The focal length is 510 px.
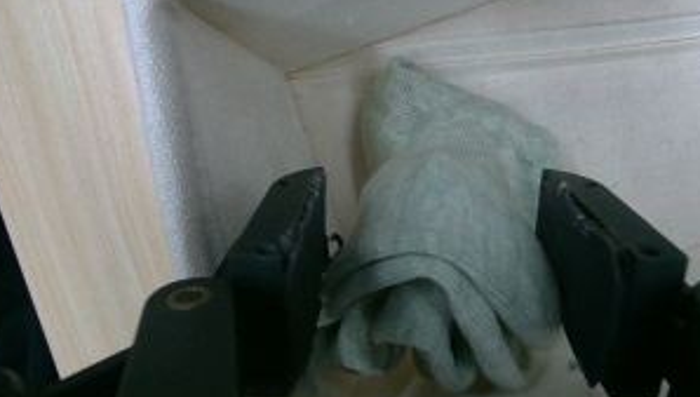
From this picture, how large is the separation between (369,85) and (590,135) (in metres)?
0.076

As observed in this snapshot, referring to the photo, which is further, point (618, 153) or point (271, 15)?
point (618, 153)

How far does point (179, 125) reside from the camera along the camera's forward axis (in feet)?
0.274

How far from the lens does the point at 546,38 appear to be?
6.34 inches

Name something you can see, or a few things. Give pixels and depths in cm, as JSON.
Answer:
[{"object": "rolled grey-green sock", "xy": [449, 250], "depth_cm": 8.9}]

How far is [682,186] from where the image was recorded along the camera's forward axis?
0.531 feet

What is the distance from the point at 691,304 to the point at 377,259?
48 millimetres

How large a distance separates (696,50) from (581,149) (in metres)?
0.049

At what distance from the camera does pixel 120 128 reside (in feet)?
0.641

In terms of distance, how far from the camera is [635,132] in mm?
162

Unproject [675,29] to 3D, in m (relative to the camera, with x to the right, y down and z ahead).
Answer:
(0.106, -0.055, 0.156)

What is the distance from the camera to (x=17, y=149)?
0.203m

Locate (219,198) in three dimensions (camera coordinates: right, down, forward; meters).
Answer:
(-0.021, 0.000, 0.087)

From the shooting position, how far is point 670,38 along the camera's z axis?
157mm

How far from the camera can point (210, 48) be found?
0.338 ft

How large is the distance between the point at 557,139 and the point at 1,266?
0.289 metres

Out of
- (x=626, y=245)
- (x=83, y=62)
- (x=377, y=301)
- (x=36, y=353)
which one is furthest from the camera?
(x=36, y=353)

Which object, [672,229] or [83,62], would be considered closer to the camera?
[672,229]
